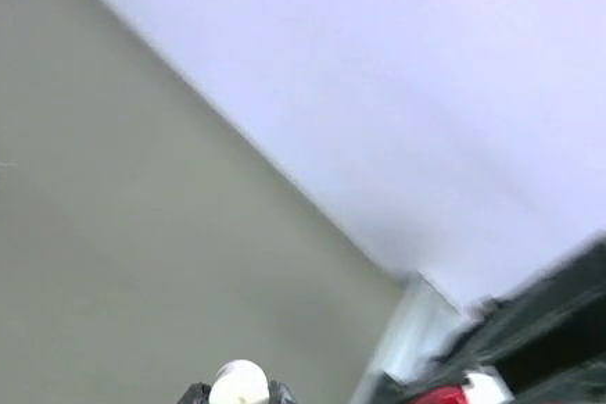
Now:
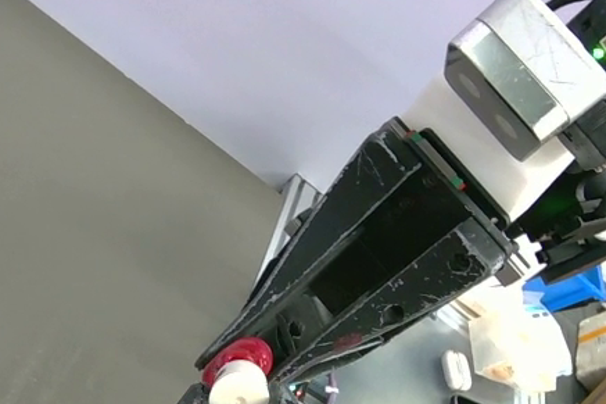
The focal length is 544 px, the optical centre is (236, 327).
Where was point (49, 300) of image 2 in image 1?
[187, 354]
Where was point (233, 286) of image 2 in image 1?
[349, 368]
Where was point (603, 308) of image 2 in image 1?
out of view
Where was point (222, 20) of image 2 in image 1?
[372, 130]
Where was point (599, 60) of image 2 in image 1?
out of view
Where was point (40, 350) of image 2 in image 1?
[175, 397]
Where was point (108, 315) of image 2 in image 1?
hidden
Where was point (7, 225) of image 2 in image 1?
[163, 283]
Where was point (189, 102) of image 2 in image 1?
[328, 196]
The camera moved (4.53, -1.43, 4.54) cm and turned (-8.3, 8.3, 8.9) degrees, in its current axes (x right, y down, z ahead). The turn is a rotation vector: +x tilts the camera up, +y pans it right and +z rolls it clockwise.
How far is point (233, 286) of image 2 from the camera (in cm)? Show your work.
In image 1: (349, 368)
Lens distortion: small
Without the rotation = (349, 368) rotated by (8.3, -8.3, -8.9) degrees = (268, 278)
Shift in x = 268 - 233 = 35 px
Pixels from centre = 268 - 236 = 32 px
Depth = (focal length * move right - pixels from centre * move ahead) / shift = (544 * 4.53 - 32 * 4.54) / 35 = (2464.32 - 145.28) / 35 = 2319.04 / 35 = 66.3 cm
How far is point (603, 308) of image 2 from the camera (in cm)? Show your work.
In image 1: out of view, so can't triangulate
Estimated depth: about 290.7 cm
